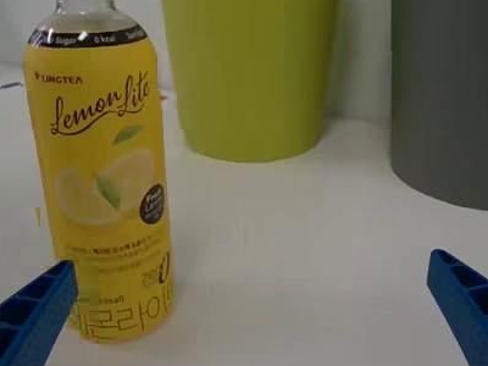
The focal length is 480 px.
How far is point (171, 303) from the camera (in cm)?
28.5
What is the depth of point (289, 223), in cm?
37.5
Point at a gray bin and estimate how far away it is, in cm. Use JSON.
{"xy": [473, 56], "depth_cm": 35.1}
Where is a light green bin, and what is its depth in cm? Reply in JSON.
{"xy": [253, 38], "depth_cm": 43.3}
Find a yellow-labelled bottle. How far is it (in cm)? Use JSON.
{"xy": [100, 140], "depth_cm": 21.8}
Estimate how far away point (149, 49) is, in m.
0.230
